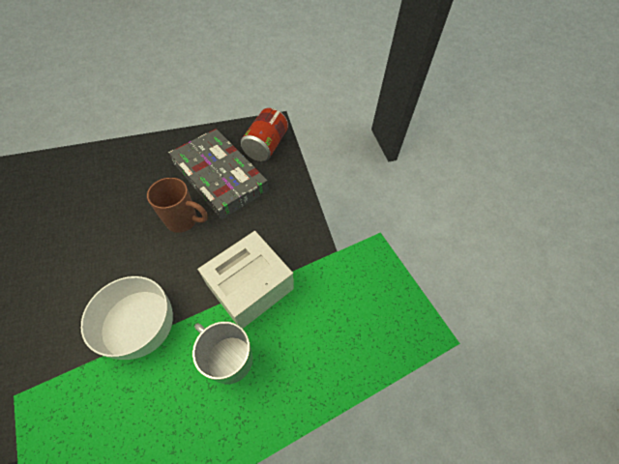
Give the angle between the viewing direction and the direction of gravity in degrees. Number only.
32
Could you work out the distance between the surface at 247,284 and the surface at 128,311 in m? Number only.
0.228
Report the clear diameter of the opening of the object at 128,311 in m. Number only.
0.128
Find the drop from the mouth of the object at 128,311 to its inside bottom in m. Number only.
0.051
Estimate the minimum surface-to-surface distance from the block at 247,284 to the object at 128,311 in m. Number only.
0.065
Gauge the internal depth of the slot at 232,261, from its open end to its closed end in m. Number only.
0.017
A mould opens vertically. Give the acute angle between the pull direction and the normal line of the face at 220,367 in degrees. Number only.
0
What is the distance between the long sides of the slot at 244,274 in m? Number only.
0.026
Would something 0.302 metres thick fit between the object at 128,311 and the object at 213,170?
no
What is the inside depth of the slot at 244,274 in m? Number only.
0.006
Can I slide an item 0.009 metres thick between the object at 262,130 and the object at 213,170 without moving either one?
yes
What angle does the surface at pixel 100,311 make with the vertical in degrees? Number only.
9
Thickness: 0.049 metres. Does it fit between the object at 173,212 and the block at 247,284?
yes
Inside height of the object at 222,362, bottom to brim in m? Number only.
0.076
